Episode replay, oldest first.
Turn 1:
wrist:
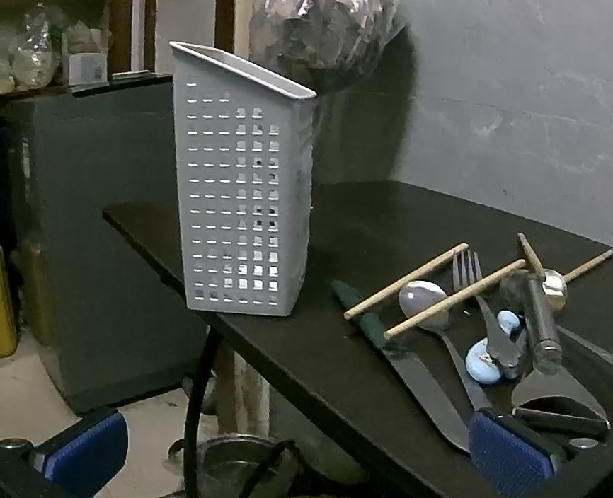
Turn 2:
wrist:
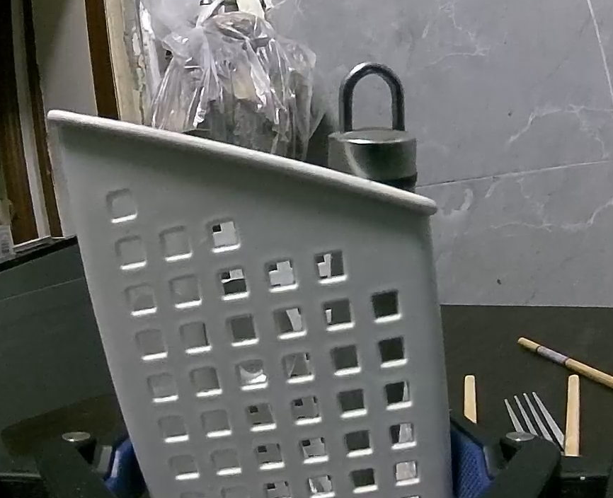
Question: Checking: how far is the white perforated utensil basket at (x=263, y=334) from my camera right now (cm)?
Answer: Approx. 10.4 cm

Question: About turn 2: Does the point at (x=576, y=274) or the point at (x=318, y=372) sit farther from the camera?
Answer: The point at (x=576, y=274)

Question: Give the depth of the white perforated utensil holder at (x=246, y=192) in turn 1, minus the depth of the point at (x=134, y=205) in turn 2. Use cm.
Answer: 21.2 cm

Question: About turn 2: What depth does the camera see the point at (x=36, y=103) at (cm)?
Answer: Approx. 164.3 cm

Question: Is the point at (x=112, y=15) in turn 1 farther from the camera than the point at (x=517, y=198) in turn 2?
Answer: Yes

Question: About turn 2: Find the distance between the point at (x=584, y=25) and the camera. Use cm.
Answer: Approx. 42.7 cm

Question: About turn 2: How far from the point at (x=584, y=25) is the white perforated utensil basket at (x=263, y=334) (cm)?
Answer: Approx. 48.4 cm

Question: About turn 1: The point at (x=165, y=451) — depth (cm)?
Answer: Approx. 120.9 cm

